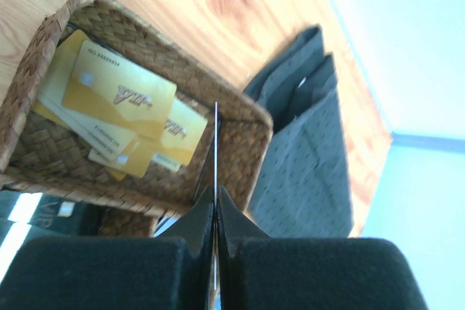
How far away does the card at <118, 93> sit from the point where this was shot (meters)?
0.227 meters

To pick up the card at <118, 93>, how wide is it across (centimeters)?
5.3 centimeters

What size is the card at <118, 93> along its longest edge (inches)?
3.3 inches

